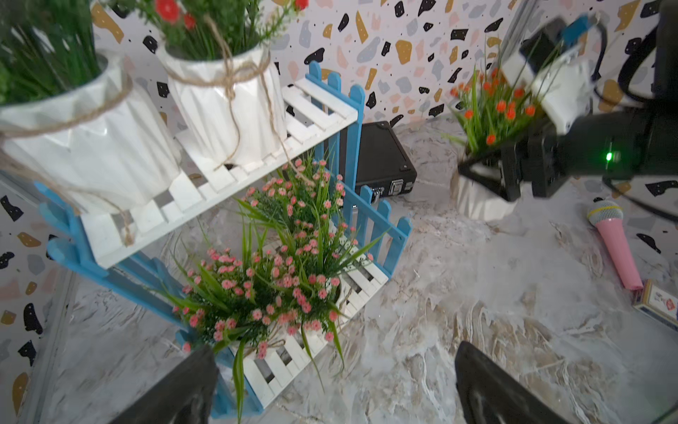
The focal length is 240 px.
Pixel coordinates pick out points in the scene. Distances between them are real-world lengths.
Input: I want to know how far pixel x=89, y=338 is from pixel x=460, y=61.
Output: Just about 100.7 cm.
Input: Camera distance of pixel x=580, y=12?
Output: Approximately 53.4 cm.
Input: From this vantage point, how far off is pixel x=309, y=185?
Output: Looks like 32.8 cm.
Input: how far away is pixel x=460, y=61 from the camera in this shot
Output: About 66.8 cm.
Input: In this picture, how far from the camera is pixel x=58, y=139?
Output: Pixel x=58, y=139 sits about 14.4 cm away.
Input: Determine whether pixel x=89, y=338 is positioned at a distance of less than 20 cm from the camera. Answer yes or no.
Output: no
